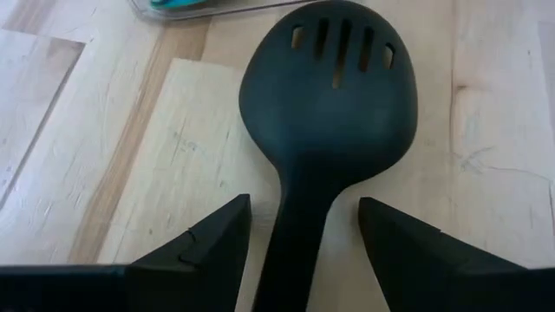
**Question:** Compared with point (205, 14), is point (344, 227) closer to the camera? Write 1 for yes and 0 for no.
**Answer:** 1

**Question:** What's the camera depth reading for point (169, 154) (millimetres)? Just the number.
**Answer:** 126

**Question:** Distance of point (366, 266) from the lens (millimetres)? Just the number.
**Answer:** 109

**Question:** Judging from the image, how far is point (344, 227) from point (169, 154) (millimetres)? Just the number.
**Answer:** 82

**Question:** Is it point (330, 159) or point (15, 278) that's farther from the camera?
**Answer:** point (330, 159)

